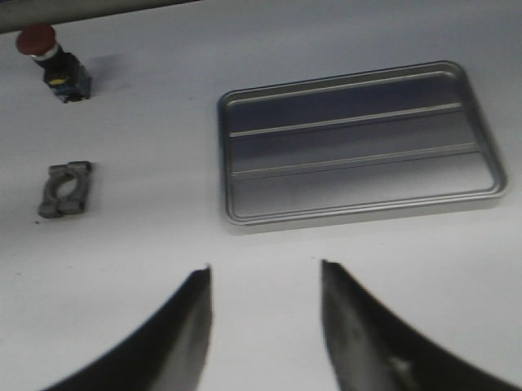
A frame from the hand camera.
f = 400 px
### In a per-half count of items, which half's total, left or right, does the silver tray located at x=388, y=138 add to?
right

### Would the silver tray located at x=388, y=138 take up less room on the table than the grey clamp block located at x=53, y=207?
no

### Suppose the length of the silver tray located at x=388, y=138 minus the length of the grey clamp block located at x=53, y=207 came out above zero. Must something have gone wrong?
no

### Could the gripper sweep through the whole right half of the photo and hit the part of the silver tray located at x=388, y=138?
yes

